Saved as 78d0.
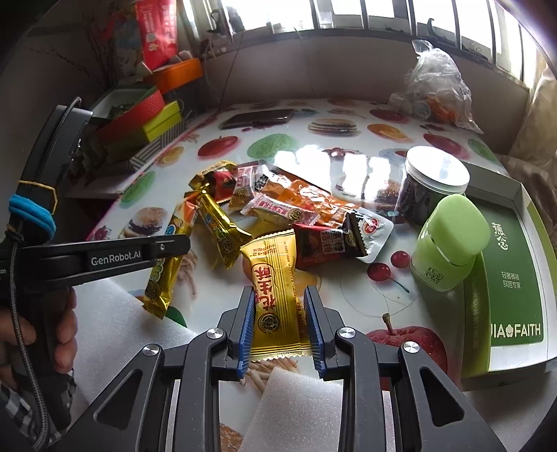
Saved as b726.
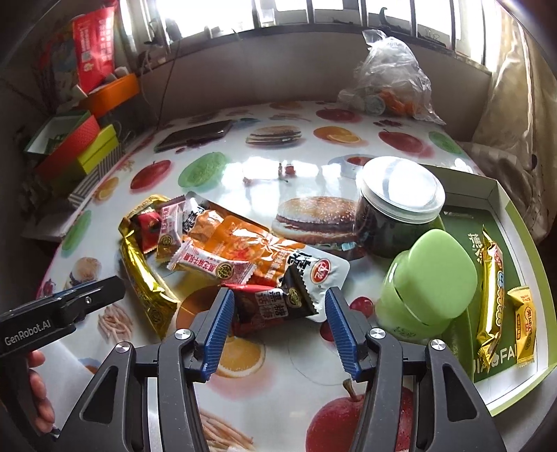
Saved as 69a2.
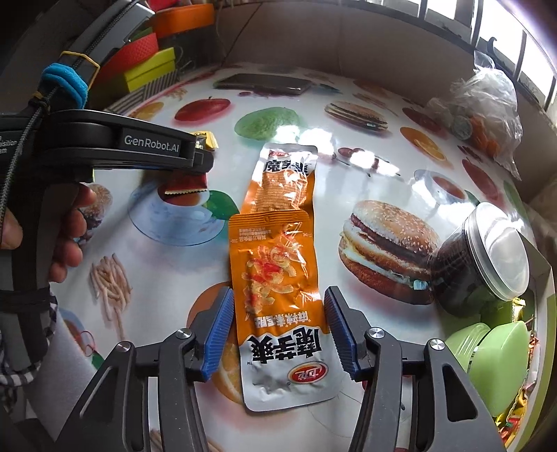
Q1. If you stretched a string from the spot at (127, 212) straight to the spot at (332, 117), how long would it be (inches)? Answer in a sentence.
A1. It comes to 10.3 inches.

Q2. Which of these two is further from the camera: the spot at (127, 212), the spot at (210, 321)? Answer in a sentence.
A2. The spot at (127, 212) is further.

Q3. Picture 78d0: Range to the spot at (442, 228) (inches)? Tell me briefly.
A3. Approximately 4.3 inches.

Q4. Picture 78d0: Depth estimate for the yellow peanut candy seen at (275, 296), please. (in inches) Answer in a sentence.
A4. It's 4.4 inches away.

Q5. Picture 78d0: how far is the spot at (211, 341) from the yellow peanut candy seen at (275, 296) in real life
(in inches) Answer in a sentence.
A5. They're about 1.8 inches apart.

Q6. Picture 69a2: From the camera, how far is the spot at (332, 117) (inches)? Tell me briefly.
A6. About 9.6 inches from the camera.

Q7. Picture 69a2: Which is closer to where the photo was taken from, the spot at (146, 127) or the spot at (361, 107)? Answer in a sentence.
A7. The spot at (146, 127) is nearer.

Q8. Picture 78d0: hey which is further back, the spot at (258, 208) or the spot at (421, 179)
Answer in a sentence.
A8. The more distant is the spot at (258, 208).

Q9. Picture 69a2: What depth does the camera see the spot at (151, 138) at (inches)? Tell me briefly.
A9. 3.2 inches from the camera.

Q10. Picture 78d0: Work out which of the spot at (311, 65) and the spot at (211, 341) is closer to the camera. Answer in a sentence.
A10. The spot at (211, 341) is the nearer one.

